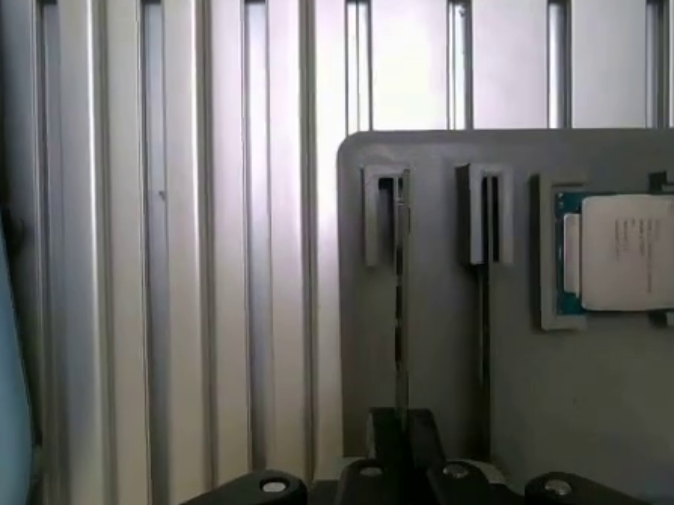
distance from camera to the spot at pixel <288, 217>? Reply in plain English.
Estimated at 237 mm.
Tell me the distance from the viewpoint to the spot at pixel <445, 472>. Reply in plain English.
Approximately 111 mm.
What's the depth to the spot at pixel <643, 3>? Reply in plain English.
The camera is 237 mm from the spot at pixel <643, 3>.
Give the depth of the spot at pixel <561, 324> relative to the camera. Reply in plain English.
Estimated at 224 mm.
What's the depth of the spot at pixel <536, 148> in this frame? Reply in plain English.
It's 232 mm away.
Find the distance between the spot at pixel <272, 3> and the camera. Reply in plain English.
Roughly 235 mm.
